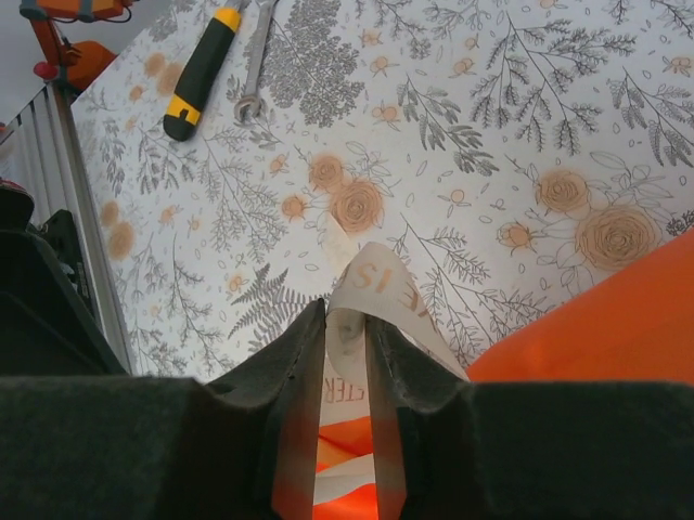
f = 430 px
Decreasing the gripper's distance from the screwdriver located at (198, 74) requires a lateral move to the left.
With respect to the spanner located at (256, 65), the fingertips show up on the right side of the frame.
